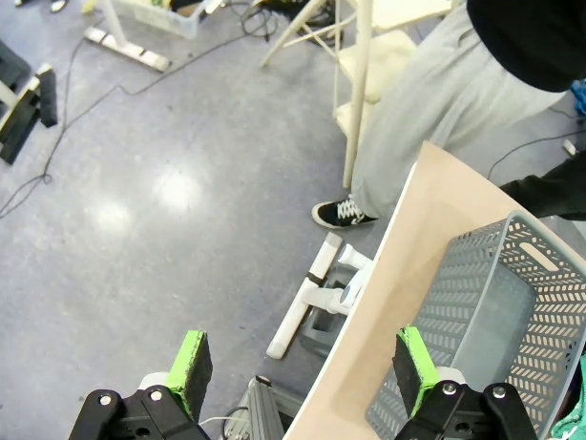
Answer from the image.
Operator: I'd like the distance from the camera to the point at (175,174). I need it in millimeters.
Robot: ~1262 mm
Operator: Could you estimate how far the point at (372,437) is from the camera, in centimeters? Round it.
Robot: ~39 cm
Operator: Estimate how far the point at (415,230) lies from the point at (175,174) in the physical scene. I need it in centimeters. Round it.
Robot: ~104 cm
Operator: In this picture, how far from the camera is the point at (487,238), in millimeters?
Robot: ~343 mm
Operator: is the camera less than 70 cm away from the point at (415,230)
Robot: Yep
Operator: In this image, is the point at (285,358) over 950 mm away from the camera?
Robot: Yep
